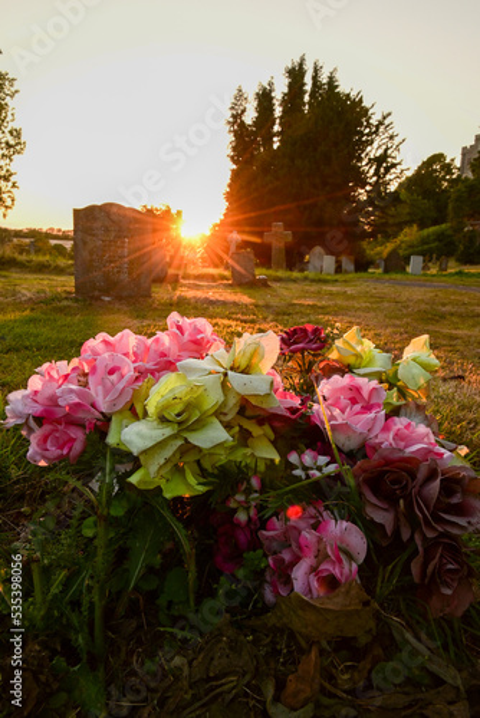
[request] How broad is the flower stem near (102, 556)? [cm]
[reply] 0.7 centimeters.
[request] How broad is the pink carnation near (311, 553)? [cm]
[reply] 8.1 centimeters.
[request] Q: distance between the pink carnation near (311, 553) and the dry leaf near (326, 615)? [cm]
[reply] 4.8 centimeters.
